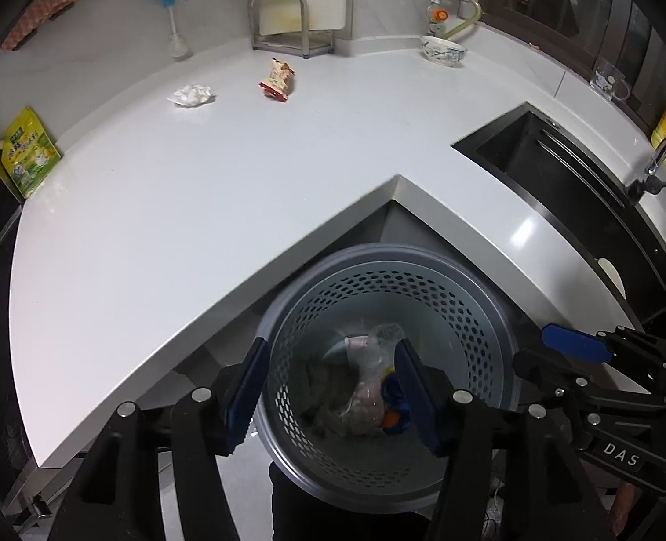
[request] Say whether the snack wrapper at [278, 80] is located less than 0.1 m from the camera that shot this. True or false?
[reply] False
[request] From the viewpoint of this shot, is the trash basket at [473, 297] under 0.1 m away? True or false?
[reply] False
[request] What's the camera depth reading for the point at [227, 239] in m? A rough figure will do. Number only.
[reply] 0.20
